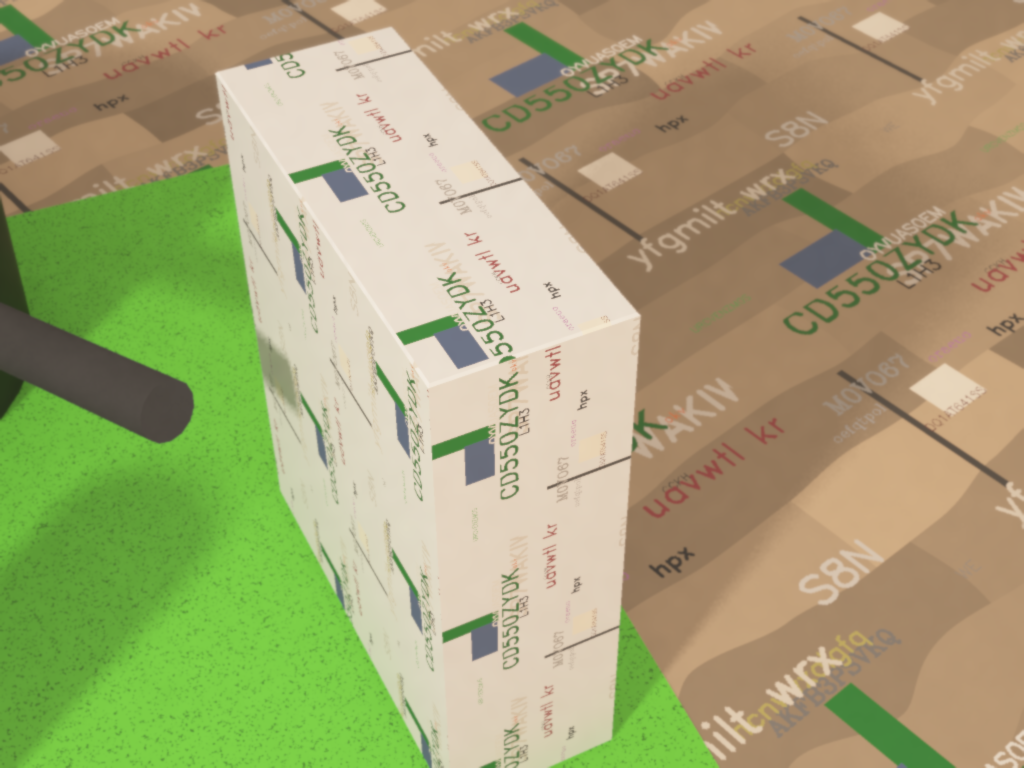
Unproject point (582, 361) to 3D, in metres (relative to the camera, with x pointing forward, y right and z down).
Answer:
(0.432, 0.019, -0.006)

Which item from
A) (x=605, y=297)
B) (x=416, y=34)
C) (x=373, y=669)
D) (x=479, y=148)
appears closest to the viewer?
(x=605, y=297)

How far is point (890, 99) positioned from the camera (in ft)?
2.88

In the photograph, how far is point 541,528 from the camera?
472mm

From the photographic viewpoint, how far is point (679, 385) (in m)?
0.71

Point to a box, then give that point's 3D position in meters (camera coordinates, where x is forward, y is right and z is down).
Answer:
[438,397], at (0.415, -0.019, 0.004)

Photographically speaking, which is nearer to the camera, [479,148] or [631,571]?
[479,148]

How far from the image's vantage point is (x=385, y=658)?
573mm

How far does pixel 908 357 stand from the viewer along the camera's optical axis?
0.72 meters

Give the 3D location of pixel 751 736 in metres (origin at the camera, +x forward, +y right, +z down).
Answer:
(0.574, 0.088, 0.129)

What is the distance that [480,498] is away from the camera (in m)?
0.45

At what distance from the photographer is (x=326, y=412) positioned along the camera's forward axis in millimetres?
532

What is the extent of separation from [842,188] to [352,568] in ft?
1.23

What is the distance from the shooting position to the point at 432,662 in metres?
0.51

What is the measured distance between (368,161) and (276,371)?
0.13 m

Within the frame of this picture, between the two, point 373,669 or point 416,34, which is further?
point 416,34

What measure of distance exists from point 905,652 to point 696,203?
290 millimetres

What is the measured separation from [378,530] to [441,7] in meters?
0.52
